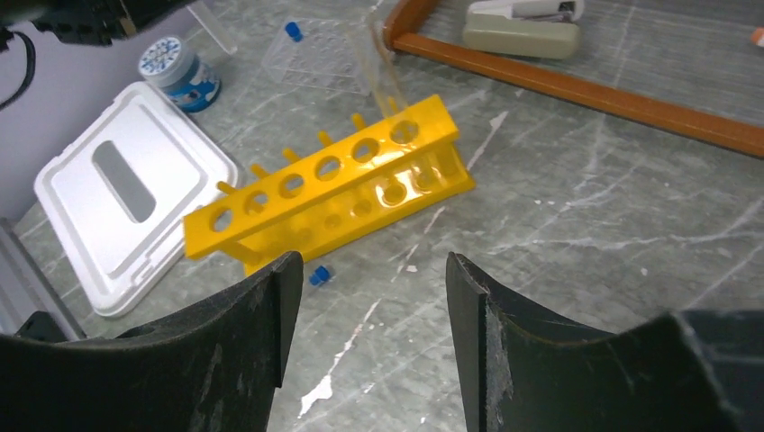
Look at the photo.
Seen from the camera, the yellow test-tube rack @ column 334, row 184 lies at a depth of 0.289 meters.
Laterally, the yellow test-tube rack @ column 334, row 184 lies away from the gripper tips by 0.035 meters left.
